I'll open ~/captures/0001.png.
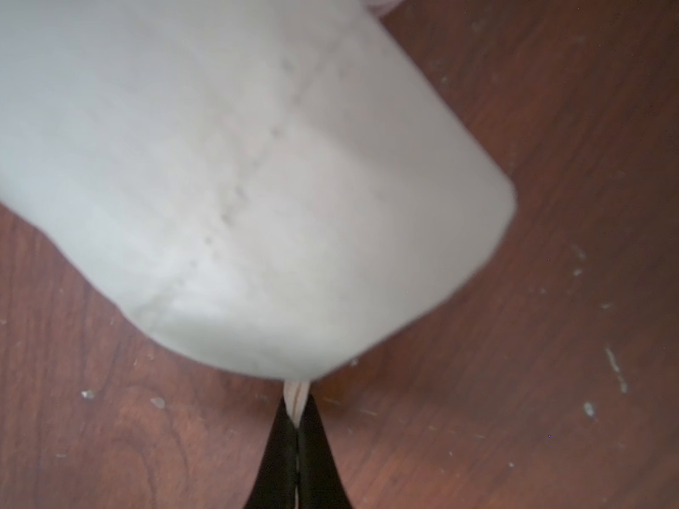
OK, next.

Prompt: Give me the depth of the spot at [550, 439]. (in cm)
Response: approximately 11.1 cm

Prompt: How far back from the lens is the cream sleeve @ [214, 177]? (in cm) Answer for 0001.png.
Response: approximately 4.9 cm

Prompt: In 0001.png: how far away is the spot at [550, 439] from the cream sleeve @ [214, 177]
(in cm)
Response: approximately 13.5 cm

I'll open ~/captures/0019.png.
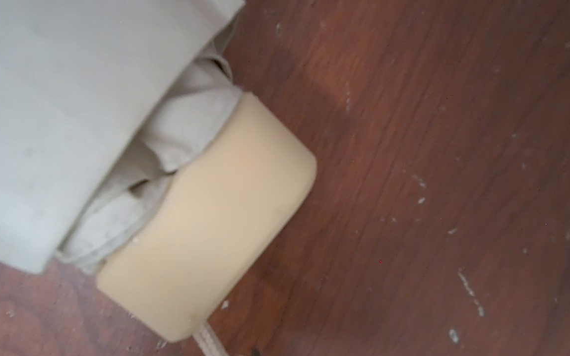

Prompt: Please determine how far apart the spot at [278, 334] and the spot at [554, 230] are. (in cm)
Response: approximately 9.7 cm

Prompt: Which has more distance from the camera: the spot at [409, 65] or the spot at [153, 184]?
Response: the spot at [409, 65]

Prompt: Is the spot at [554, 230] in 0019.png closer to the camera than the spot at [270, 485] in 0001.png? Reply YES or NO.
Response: NO

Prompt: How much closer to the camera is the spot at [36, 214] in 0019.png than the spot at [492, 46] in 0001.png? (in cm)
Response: 2.0 cm

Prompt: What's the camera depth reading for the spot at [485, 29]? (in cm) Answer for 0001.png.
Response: approximately 7.3 cm

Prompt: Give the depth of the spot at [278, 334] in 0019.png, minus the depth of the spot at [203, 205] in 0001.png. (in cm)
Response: 5.8 cm

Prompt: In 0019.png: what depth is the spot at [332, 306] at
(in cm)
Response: approximately 10.9 cm

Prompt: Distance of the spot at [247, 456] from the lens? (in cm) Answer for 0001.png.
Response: approximately 10.3 cm

